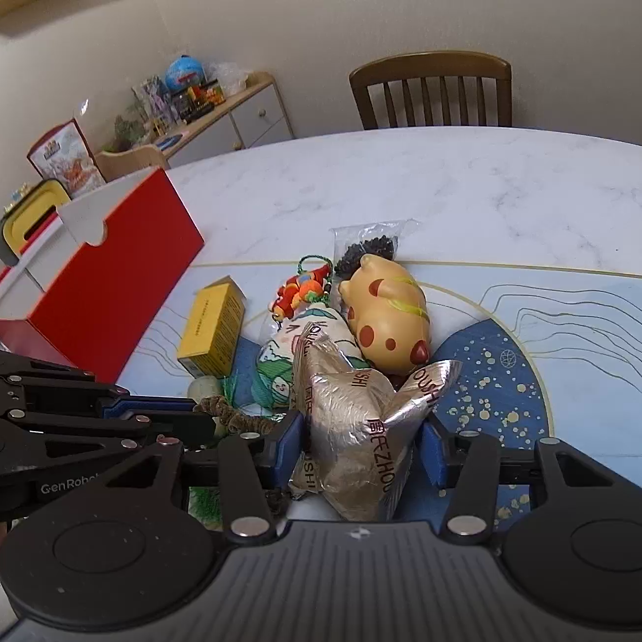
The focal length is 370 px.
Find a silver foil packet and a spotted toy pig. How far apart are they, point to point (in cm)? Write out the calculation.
Silver foil packet: at (353, 420), depth ~ 12.4 cm
Spotted toy pig: at (387, 316), depth ~ 20.1 cm
Offset in the image plane ~ 4.2 cm
Depth offset = 20.1 - 12.4 = 7.7 cm
Total distance = sqrt(offset in the image plane**2 + depth offset**2) = sqrt(4.2**2 + 7.7**2) = 8.8 cm
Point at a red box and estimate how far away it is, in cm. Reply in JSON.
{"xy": [116, 292], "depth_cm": 28.0}
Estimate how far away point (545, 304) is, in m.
0.233
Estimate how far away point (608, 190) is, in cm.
30.0
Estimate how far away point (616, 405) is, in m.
0.175
